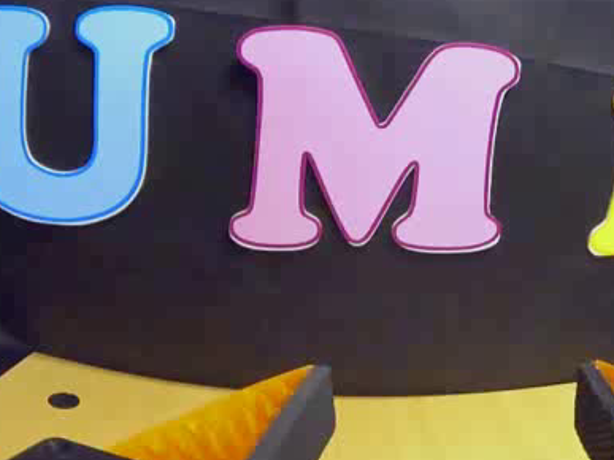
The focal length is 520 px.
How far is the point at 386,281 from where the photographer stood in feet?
2.324

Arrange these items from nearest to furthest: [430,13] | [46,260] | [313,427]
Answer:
[313,427] → [430,13] → [46,260]

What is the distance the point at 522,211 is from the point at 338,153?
279 millimetres

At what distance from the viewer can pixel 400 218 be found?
674 mm

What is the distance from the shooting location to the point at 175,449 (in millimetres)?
108

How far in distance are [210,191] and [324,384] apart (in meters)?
0.542

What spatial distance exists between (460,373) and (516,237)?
10.86 inches

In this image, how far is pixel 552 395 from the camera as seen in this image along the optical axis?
0.768m

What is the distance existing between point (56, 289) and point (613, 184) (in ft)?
2.887

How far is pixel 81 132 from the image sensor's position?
63.6cm

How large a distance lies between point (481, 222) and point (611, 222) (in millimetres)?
220

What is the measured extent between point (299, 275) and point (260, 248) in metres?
0.068

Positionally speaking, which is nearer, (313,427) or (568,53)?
(313,427)

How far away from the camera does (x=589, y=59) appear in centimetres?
59.6

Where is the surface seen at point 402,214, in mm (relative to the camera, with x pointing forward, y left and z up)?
(673, -127, 22)

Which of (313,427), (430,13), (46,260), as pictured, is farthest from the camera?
(46,260)

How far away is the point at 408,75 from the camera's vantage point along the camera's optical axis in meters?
0.609

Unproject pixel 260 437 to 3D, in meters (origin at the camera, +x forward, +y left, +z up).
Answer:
(0.115, 0.014, -0.057)

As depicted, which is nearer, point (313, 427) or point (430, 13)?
point (313, 427)

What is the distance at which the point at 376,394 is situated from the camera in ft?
2.588

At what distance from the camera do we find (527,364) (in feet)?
2.509

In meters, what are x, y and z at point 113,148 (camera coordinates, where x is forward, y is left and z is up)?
(0.637, 0.262, 0.108)
